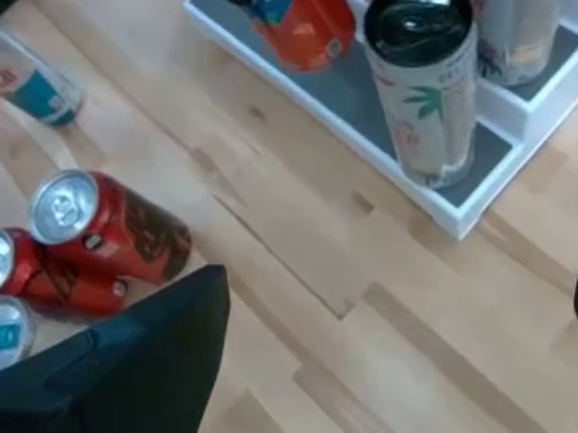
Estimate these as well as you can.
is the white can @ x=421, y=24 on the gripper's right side yes
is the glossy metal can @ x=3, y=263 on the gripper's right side no
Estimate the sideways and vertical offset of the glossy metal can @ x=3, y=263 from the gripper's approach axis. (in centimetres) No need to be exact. It's 25cm to the left and 10cm down in the gripper's frame.
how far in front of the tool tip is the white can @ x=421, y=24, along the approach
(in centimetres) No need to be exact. I'd say 17cm.
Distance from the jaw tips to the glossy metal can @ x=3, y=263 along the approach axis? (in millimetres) 211mm or so.
